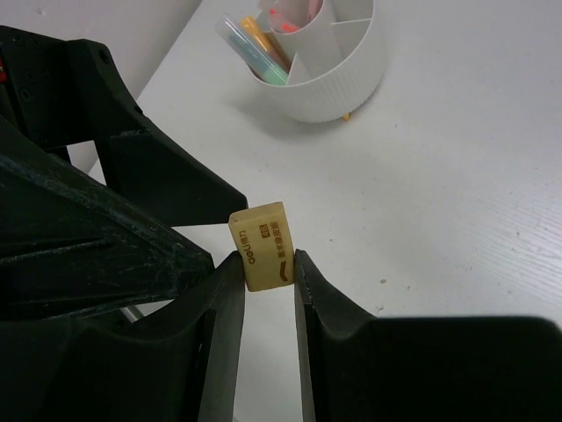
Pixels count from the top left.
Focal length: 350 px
farther-by the spot at (131, 89) vs the tan eraser at (262, 244): 49.1 centimetres
the white cup at (338, 79) to the spot at (48, 91) depth separation: 18.6 centimetres
distance camera to the worktop at (457, 176): 34.3 centimetres
